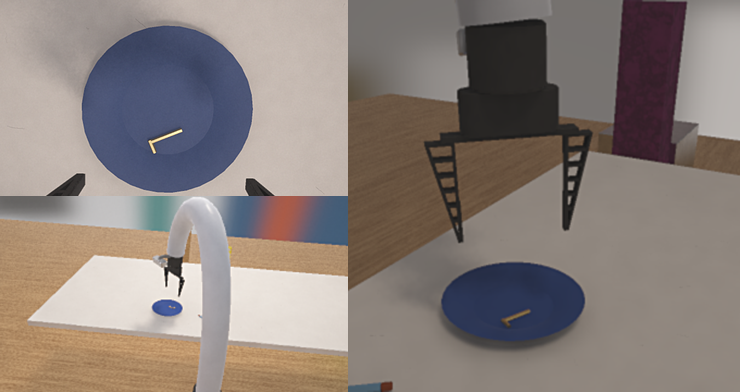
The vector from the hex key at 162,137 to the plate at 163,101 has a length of 3.3 cm.
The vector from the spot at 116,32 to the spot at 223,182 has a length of 17.2 cm.
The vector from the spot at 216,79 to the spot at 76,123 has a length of 13.3 cm.
